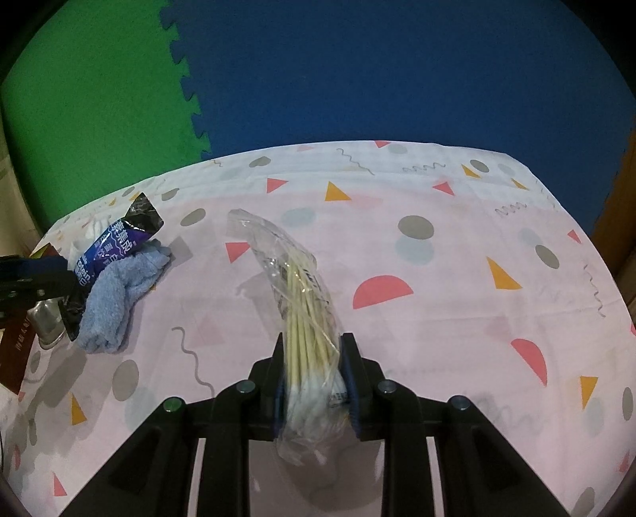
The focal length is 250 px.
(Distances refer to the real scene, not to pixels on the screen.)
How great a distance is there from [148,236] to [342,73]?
31.9cm

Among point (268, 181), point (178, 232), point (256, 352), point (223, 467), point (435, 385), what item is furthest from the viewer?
point (268, 181)

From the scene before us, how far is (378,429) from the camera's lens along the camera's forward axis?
64 mm

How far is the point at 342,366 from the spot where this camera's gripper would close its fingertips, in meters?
0.037

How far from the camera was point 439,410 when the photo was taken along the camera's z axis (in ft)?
0.217

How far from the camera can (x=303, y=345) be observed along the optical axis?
0.322 feet

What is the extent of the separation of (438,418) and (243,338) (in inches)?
4.46

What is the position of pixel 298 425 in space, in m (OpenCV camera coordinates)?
(-0.006, 0.055, 0.077)

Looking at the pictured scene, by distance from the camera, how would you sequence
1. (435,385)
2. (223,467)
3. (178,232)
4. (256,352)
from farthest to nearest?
(178,232) → (256,352) → (435,385) → (223,467)

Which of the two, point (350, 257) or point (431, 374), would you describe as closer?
point (431, 374)

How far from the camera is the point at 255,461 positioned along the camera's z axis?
9.0 cm

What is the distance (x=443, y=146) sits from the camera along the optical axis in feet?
0.986

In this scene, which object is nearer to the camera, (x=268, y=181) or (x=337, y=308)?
(x=337, y=308)

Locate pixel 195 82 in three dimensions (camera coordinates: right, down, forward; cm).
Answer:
(-18.8, -30.6, 26.2)

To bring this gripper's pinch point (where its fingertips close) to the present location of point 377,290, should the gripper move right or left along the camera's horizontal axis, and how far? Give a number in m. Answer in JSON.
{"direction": "right", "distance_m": 0.039}

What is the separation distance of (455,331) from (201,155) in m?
0.448

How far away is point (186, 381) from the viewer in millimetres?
121

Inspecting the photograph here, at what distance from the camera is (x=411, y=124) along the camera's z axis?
29.8 centimetres

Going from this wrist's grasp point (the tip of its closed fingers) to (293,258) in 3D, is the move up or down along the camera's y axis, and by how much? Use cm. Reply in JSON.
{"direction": "up", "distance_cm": 4.5}

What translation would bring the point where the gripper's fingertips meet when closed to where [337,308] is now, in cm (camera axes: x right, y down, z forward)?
(1.3, -1.6, 1.6)

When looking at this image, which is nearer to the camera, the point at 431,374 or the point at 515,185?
the point at 431,374

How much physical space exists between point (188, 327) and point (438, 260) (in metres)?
0.182

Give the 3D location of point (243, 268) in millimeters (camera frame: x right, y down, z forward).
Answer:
(-53, -4, 177)

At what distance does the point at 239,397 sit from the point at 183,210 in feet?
0.834

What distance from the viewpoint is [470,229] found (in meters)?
0.180

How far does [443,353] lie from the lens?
0.382 feet

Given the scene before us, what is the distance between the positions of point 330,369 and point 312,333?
0.018 meters
